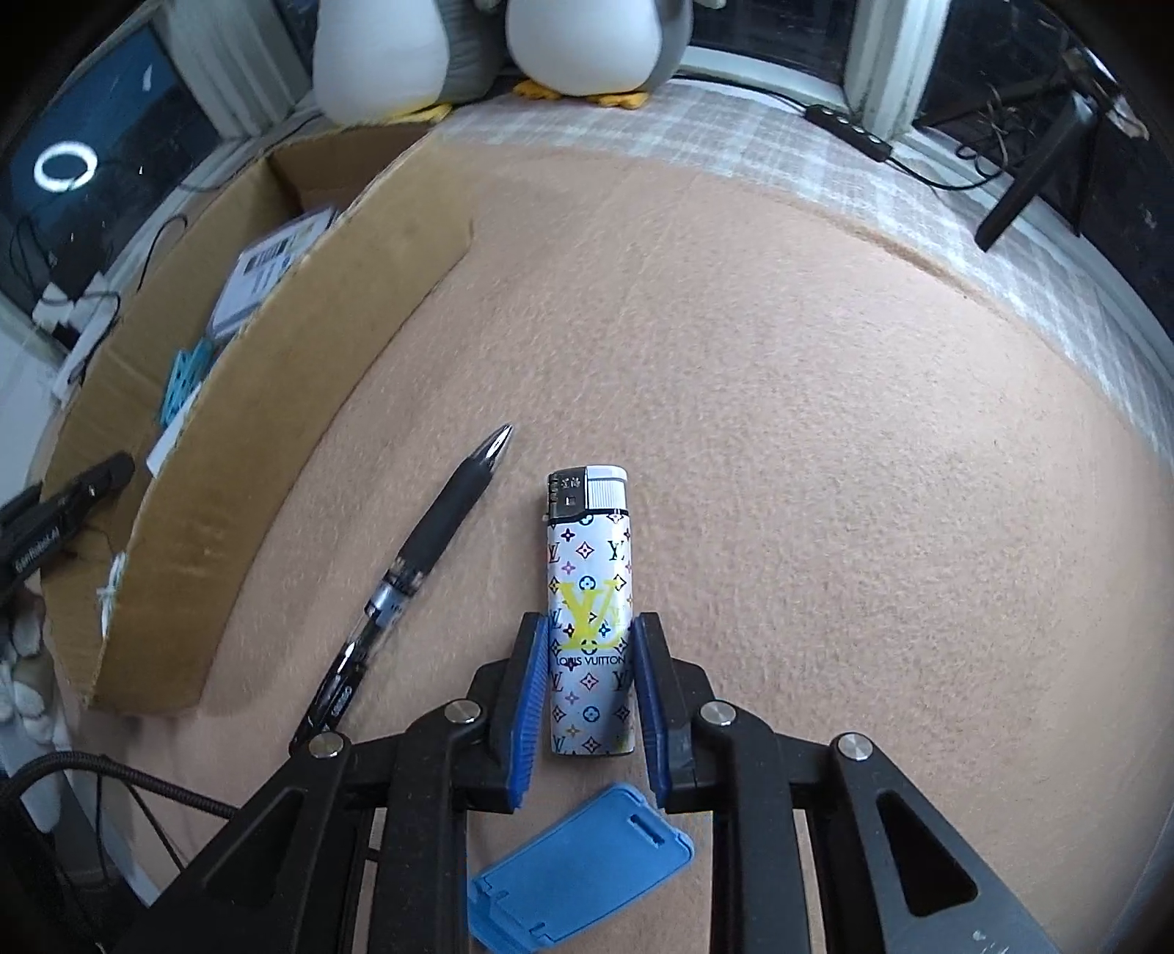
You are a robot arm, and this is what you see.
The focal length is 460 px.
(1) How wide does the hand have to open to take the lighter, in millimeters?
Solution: 22
